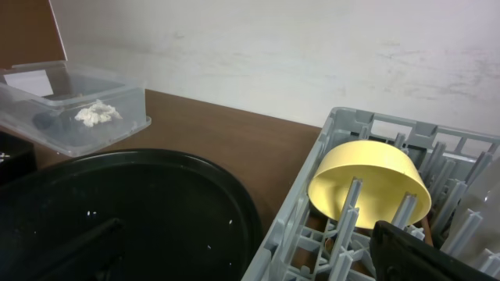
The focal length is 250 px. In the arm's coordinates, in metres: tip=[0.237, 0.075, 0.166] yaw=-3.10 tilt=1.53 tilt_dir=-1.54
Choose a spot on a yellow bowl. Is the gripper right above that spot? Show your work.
Yellow bowl: at (369, 160)
Spot straight below the gripper: below the picture
Gap right in the picture ≈ 0.117 m
Gap up in the picture ≈ 0.136 m
Picture right, in the arm's axes = (cos(yaw), sin(yaw)) = (cos(-3.10), sin(-3.10)) = (-0.999, -0.042)
Picture up, in the arm's axes = (-sin(yaw), cos(yaw)) = (0.042, -0.999)
Move = gap right * picture right + gap up * picture up = 0.117 * (-0.999, -0.042) + 0.136 * (0.042, -0.999) = (-0.111, -0.141) m
Target = tip + move = (0.237, 0.075) + (-0.111, -0.141) = (0.126, -0.066) m
Distance to move = sqrt((-0.111)^2 + (-0.141)^2) = 0.179 m
Lined up (within 0.02 m)? 0.179 >= 0.02, so no
